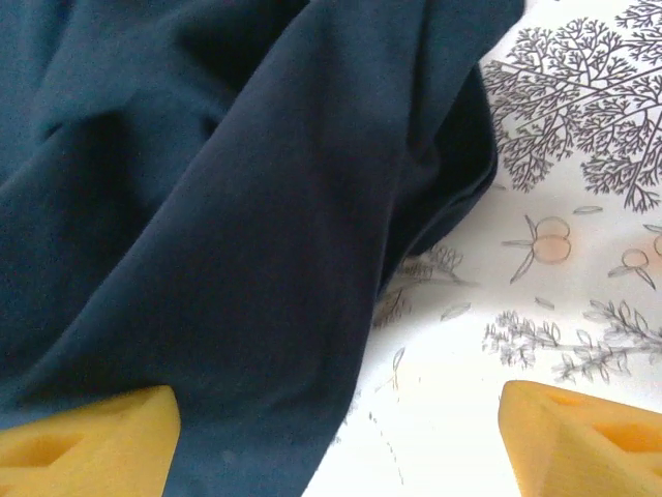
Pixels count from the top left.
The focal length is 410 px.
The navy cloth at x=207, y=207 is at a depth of 8.5 centimeters.
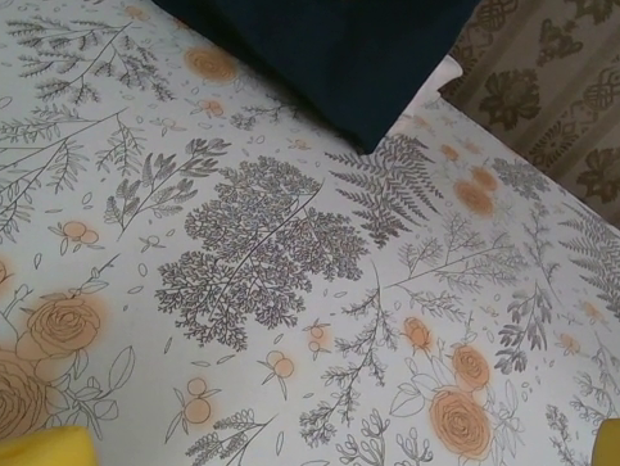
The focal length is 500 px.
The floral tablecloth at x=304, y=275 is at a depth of 28.7 centimeters.
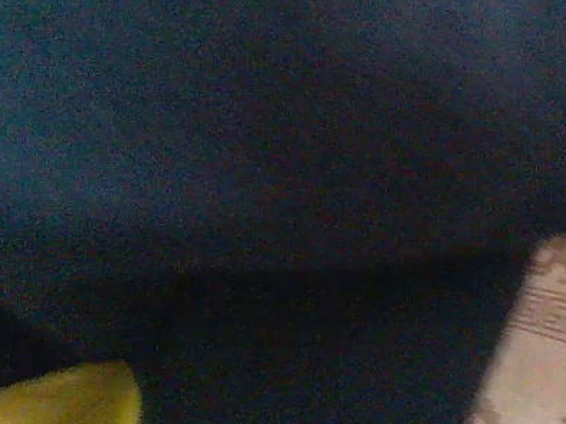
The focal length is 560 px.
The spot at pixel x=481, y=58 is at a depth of 8.0 centimeters.
